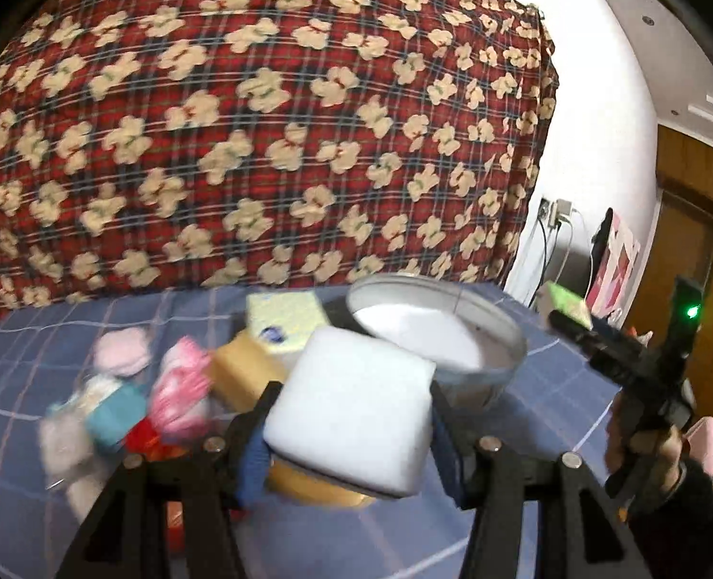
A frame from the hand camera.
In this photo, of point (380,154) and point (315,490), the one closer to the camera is point (315,490).
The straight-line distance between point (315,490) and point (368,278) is 13.7 in.
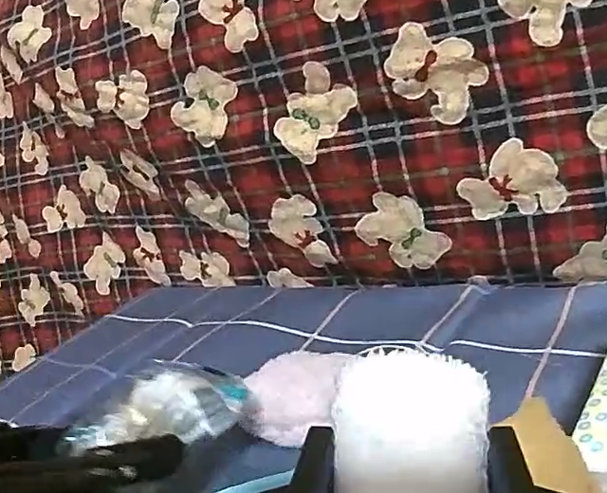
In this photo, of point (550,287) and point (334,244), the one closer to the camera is point (550,287).
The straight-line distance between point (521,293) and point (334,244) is 6.5 in.
